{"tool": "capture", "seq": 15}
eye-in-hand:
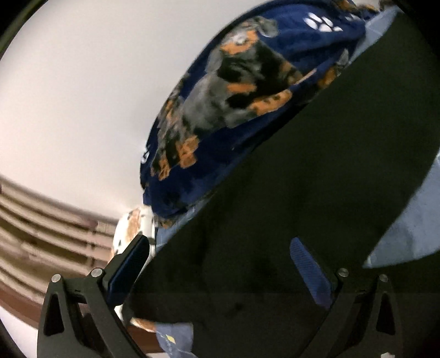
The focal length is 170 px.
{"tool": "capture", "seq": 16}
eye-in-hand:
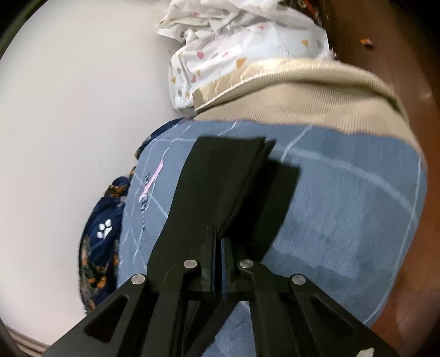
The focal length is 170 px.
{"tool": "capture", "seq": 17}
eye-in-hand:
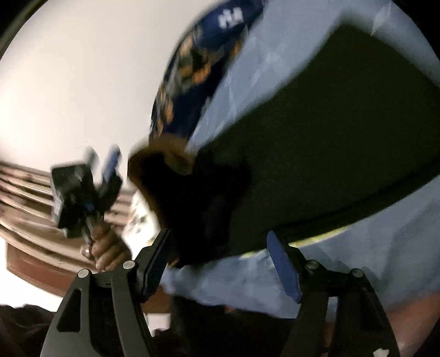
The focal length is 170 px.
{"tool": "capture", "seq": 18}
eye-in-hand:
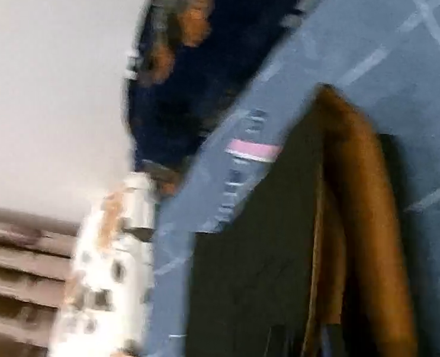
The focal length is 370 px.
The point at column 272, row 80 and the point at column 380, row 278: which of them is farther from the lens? point at column 272, row 80
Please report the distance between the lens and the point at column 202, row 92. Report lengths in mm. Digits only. 489
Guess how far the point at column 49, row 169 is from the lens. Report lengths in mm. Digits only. 971
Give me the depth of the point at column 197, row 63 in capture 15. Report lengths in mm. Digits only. 276
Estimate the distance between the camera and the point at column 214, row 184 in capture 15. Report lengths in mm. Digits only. 347
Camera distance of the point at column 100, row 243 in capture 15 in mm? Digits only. 839
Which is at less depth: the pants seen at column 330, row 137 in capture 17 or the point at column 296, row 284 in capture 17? point at column 296, row 284 in capture 17
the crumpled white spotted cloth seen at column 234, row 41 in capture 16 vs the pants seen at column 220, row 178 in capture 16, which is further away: crumpled white spotted cloth
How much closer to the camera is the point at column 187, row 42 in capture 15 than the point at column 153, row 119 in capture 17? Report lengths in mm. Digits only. 416
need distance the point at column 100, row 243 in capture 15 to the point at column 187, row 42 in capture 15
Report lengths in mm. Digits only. 1123
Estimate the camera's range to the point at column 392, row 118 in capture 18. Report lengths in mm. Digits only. 206
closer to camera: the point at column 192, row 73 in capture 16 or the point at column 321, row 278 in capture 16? point at column 321, row 278 in capture 16
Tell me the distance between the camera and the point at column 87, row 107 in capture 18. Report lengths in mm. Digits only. 789
